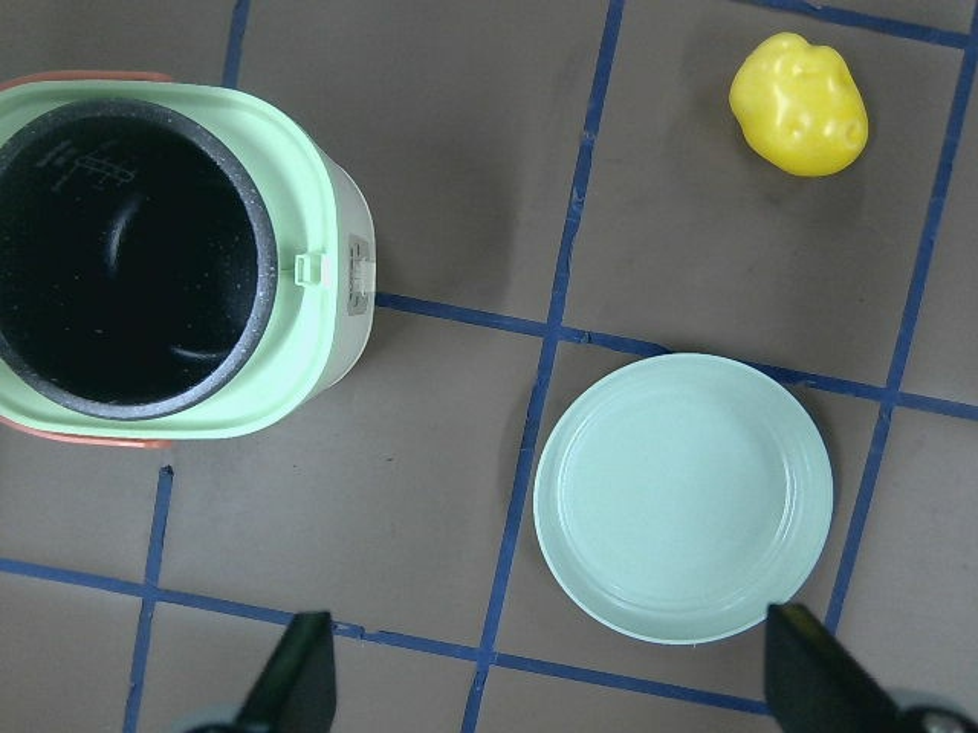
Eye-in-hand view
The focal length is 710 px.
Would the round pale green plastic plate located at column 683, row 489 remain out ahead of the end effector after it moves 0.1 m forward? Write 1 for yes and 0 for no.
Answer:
1
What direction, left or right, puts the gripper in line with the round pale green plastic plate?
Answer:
Right.
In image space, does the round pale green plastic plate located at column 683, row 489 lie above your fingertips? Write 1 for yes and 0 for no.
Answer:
1.
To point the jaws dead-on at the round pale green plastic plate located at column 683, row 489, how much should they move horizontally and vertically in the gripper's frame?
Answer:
0.120 m to the right, 0.058 m down.
